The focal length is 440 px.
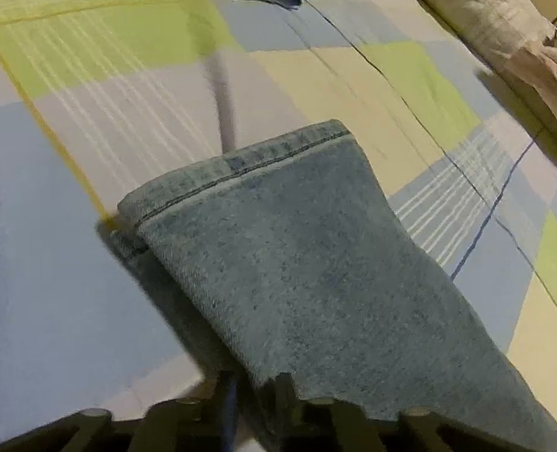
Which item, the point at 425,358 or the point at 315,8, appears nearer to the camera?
the point at 425,358

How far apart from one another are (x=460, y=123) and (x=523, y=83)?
27.0 centimetres

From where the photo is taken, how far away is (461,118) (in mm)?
468

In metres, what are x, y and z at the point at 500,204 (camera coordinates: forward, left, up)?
(0.408, -0.229, 0.027)

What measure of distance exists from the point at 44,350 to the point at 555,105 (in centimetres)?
70.4

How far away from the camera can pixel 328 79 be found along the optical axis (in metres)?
0.338

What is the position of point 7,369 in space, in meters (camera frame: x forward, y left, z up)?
(0.121, 0.092, -0.047)

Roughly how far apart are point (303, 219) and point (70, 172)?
110 mm

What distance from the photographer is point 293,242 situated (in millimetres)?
199

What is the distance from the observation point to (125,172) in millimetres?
183

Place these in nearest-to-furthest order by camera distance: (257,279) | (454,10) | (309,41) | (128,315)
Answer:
(128,315) → (257,279) → (309,41) → (454,10)

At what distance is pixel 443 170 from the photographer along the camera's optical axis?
1.209ft

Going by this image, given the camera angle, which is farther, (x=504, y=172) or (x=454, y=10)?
(x=454, y=10)

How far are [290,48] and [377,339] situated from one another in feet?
0.803

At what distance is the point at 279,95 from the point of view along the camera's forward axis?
0.922 ft

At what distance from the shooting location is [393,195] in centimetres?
29.5

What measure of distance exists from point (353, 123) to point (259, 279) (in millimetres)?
186

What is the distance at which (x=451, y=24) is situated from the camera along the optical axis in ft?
2.193

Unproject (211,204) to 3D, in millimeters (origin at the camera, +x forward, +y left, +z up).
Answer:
(181, 28, 9)

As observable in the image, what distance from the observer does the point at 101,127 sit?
0.620 ft

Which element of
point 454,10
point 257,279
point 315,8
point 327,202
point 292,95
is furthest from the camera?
point 454,10

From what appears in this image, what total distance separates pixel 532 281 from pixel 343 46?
0.289m

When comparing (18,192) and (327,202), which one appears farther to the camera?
(327,202)
